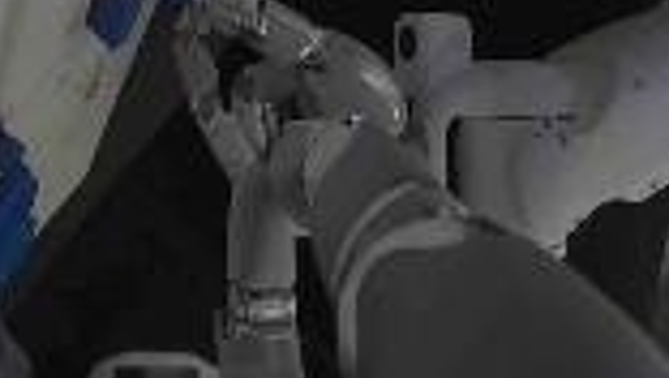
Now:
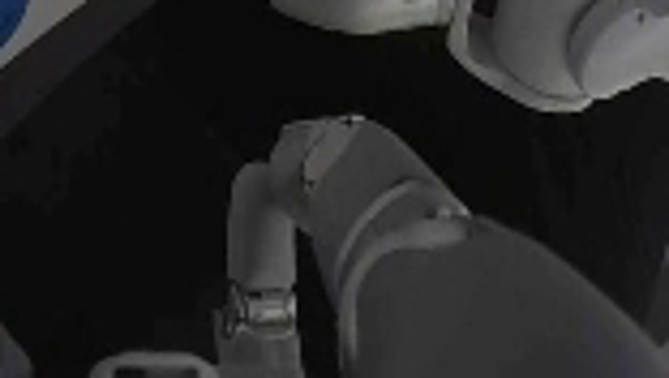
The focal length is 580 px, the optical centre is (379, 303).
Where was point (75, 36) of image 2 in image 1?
[73, 209]
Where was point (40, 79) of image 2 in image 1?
[44, 256]
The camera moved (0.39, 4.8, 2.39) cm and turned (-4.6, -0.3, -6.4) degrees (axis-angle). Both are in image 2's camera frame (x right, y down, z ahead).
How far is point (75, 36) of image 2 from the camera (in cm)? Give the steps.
In image 1: (73, 209)
Lens distortion: too large to triangulate
Depth ≈ 42.2 cm
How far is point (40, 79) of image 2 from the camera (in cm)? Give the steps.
In image 1: (44, 256)
Lens distortion: too large to triangulate
Depth ≈ 40.8 cm
